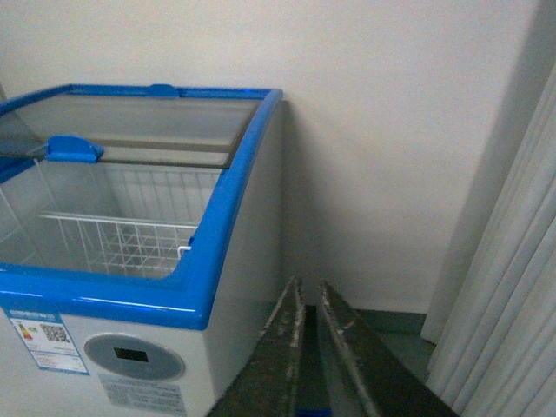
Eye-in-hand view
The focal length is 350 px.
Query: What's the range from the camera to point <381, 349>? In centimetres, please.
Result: Close to 7.1 centimetres.
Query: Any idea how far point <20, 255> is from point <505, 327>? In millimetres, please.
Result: I get 958 millimetres.
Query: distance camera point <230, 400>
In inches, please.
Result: Depth: 2.3 inches.
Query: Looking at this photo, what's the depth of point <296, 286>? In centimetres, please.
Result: Depth: 9.7 centimetres.
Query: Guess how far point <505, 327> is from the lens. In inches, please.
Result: Close to 26.8 inches.
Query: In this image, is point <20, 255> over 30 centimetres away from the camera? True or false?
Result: True
